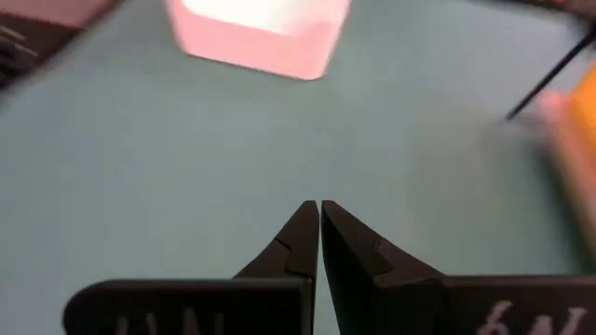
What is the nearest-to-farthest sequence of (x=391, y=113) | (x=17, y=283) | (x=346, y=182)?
(x=17, y=283) → (x=346, y=182) → (x=391, y=113)

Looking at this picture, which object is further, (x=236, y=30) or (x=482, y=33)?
(x=482, y=33)

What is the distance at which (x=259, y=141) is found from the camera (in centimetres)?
29.8

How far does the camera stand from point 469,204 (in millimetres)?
288

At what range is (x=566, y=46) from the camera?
50.9 centimetres

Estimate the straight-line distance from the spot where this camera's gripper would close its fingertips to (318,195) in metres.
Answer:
0.162

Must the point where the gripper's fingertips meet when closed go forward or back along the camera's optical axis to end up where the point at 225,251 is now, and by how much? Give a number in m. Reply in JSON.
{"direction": "forward", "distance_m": 0.120}

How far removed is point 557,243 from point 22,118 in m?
0.501

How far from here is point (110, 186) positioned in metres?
0.248

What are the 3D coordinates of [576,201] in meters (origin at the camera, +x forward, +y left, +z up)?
(0.275, -0.256, -0.031)

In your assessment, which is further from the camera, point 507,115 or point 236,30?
point 507,115

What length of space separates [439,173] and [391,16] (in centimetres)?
31.2

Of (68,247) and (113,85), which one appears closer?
(68,247)

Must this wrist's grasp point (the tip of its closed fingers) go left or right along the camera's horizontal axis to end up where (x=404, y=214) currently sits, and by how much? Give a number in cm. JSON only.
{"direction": "right", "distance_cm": 8.6}

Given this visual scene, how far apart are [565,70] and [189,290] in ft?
2.057

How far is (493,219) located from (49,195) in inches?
14.97

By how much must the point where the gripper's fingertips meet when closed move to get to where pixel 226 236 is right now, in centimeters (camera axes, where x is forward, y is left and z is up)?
(12.7, 6.5, -3.5)

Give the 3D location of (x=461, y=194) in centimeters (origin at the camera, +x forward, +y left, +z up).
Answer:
(29.4, -16.0, -2.6)

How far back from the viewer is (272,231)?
0.244m

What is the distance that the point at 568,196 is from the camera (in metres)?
0.310

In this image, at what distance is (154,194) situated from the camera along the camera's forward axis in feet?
0.816

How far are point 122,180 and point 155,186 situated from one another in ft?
0.091

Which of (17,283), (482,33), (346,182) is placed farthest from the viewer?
(482,33)

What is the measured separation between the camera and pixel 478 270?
248 millimetres

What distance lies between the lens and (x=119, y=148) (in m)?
0.270

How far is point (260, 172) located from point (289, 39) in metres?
0.145

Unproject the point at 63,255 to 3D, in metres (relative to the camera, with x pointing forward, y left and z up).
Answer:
(0.212, 0.164, -0.062)
